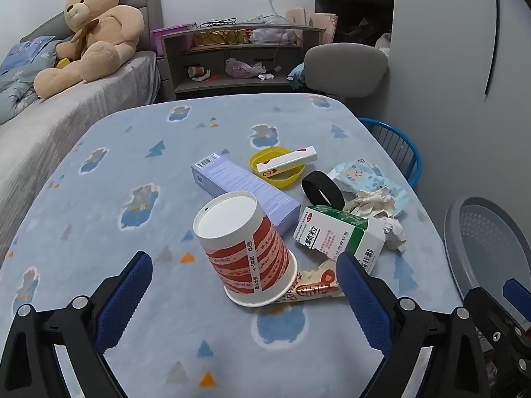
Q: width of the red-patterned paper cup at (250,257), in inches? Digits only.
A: 2.2
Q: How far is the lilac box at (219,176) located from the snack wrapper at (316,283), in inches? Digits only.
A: 6.7
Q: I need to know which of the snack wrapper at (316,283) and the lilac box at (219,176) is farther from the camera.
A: lilac box
